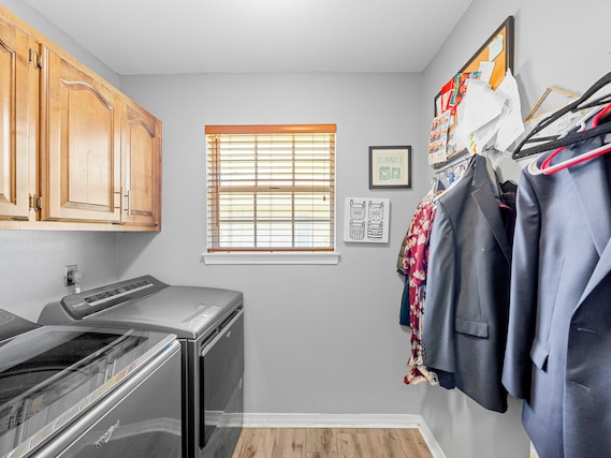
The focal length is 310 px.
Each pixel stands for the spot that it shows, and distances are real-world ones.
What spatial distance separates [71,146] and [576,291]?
1.87 m

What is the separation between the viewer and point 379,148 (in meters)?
2.21

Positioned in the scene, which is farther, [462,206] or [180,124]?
[180,124]

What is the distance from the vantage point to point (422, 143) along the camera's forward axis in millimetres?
2186

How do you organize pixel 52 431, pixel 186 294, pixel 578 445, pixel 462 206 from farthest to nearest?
pixel 186 294 → pixel 462 206 → pixel 52 431 → pixel 578 445

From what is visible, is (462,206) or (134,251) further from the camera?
(134,251)

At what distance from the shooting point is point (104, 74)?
85.6 inches

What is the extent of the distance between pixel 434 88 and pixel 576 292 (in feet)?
5.56

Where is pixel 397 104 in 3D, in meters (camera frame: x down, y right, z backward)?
(-0.90, 0.67, -2.22)

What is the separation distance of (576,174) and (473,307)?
1.97 feet

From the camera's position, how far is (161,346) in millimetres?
1257

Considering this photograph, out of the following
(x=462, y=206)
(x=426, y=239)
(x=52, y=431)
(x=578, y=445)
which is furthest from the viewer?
(x=426, y=239)

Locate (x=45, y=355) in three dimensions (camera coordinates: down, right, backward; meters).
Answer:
(0.45, -0.91, -1.13)

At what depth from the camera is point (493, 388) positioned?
105cm

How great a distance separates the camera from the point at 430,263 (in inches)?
49.4

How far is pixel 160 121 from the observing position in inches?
88.6

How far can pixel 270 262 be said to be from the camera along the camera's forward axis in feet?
7.44

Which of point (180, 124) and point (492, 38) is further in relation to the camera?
point (180, 124)

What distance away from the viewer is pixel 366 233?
222 cm

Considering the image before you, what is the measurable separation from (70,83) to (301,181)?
4.50 feet

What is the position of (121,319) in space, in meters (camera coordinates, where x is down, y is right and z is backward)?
(0.43, -0.87, -1.51)

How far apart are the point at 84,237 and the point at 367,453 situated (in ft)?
7.41

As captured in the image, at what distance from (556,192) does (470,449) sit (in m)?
1.43
